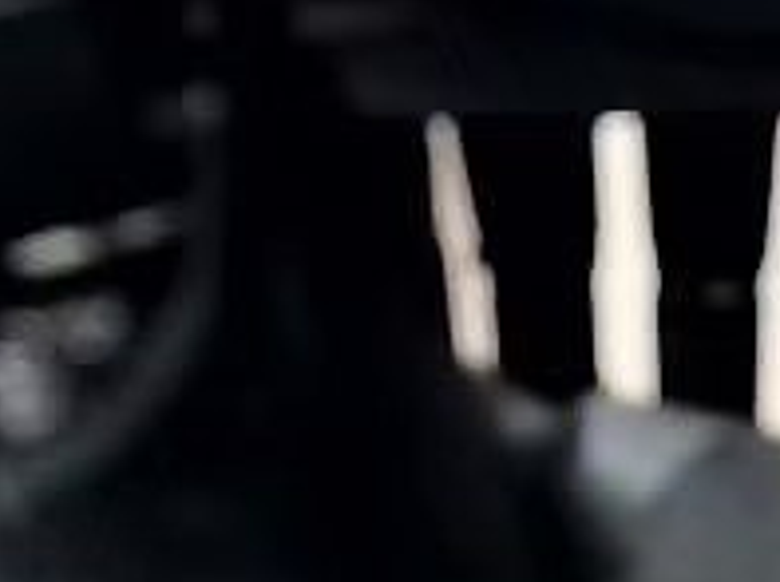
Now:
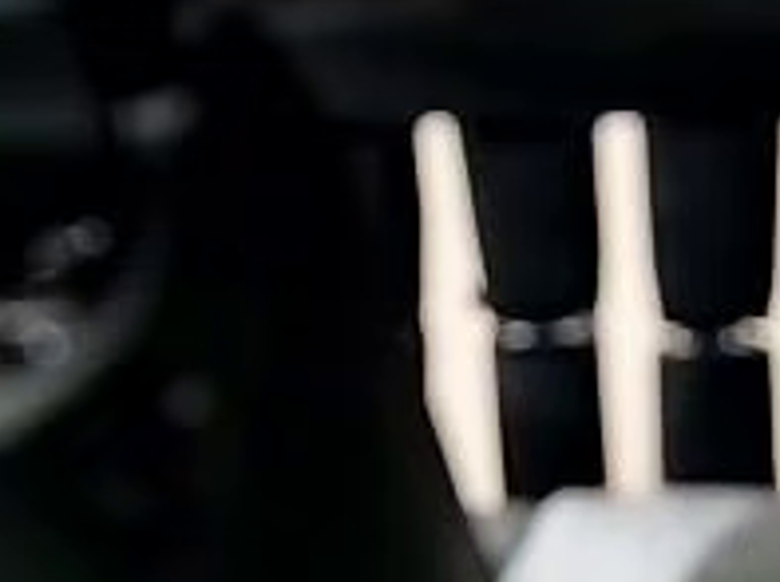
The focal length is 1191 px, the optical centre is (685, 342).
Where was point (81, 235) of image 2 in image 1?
on the gripper
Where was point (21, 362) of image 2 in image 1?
on the gripper
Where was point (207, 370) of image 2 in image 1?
on the gripper
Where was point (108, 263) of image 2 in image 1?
on the gripper
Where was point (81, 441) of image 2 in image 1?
on the gripper
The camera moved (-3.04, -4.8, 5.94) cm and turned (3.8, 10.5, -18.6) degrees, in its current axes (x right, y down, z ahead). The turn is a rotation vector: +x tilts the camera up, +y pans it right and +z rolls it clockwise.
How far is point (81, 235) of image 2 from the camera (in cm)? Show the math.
In image 1: it moves with the camera, so can't triangulate
Depth by eye ≈ 6.2 cm
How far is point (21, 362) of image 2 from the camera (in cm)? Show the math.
In image 1: it moves with the camera, so can't triangulate
Depth by eye ≈ 5.9 cm
